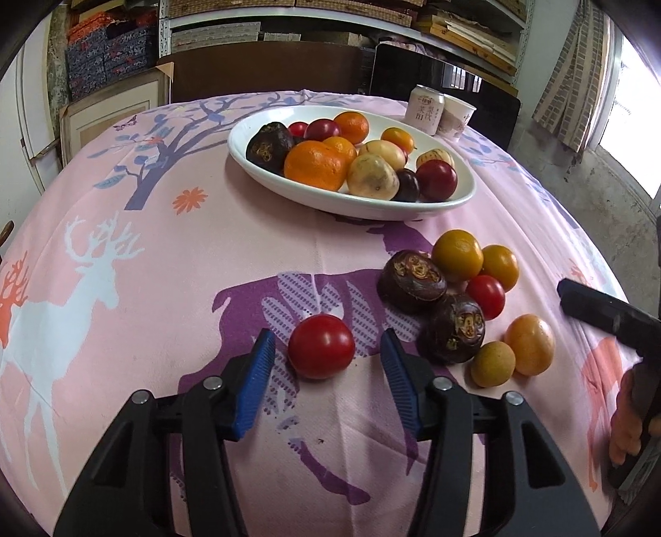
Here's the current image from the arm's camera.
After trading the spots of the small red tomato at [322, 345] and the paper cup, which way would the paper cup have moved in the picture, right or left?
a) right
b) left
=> b
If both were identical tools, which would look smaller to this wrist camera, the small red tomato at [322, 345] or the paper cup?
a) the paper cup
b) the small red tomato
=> a
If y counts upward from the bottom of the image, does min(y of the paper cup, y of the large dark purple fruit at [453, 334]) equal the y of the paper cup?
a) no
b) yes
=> a
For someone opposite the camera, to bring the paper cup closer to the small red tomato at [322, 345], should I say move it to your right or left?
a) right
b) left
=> a
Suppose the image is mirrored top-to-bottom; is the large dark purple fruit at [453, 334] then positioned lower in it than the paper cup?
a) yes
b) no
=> b
